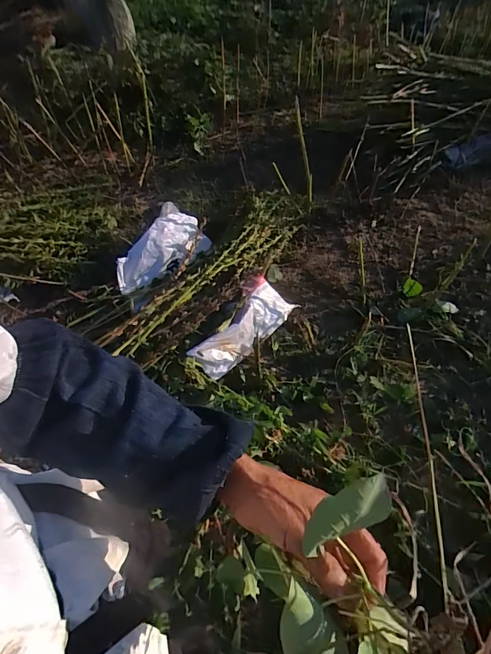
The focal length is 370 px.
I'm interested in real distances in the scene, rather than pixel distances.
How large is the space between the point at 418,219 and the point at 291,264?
0.666m

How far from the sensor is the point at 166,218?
5.454 feet

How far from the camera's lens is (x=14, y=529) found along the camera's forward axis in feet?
0.785

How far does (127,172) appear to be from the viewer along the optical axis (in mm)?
2227

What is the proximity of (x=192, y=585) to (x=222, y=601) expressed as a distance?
0.086m

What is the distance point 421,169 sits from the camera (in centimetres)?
187.4

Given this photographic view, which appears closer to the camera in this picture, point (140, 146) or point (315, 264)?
point (315, 264)

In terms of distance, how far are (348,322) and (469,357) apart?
443mm

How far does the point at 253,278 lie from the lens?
4.955 ft

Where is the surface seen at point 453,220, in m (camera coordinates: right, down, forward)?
(0.968, -0.498, 1.743)

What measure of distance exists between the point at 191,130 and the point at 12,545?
2610 millimetres

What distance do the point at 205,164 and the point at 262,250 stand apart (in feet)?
3.136

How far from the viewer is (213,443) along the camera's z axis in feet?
1.032

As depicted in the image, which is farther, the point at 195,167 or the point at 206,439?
the point at 195,167

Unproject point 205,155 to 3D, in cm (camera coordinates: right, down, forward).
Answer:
(-25.0, -108.0, 235.0)

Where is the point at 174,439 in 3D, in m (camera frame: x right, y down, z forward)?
(-0.060, 0.095, 0.315)

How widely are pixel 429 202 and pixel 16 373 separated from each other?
2.018 metres

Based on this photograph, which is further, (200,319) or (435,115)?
(435,115)

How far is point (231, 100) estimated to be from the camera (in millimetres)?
2481

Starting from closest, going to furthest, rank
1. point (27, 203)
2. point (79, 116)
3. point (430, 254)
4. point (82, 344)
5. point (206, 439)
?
1. point (206, 439)
2. point (82, 344)
3. point (430, 254)
4. point (27, 203)
5. point (79, 116)

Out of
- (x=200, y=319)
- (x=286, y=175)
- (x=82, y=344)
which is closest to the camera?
(x=82, y=344)

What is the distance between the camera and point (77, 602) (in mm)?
323

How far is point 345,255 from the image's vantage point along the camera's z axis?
5.665ft
